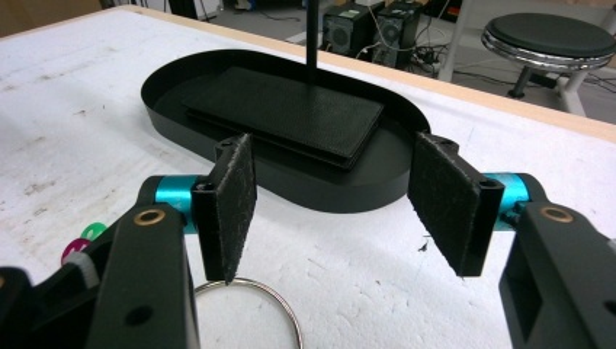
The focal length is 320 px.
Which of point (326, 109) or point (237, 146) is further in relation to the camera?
point (326, 109)

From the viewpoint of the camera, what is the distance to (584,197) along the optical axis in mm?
249

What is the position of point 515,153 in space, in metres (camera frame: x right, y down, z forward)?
(0.190, -0.019, 0.288)

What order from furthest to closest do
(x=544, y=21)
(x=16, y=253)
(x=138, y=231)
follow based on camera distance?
(x=544, y=21) → (x=16, y=253) → (x=138, y=231)

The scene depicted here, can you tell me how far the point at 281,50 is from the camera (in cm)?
47.7

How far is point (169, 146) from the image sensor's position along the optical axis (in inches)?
11.62

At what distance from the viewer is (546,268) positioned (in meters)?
0.06

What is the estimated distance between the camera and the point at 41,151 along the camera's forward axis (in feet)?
0.95

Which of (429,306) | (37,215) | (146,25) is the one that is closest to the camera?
(429,306)

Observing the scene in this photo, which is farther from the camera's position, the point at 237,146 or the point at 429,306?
the point at 429,306

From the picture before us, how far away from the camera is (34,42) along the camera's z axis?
0.48m

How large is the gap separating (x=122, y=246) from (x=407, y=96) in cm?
35.2

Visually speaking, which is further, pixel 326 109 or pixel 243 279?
pixel 326 109

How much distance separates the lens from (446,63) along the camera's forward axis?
64.77 inches

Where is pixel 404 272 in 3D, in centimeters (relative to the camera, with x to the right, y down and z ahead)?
(6.2, 6.3, 20.1)

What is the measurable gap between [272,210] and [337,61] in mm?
300

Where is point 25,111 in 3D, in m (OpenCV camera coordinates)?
(-0.307, -0.068, 0.341)

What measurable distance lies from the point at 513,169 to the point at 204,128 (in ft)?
0.94

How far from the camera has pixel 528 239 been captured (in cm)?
6.9

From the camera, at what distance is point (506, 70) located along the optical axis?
1.82m

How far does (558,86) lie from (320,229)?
1938mm

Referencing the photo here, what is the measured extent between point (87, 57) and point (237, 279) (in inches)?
17.04

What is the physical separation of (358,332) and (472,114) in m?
0.27
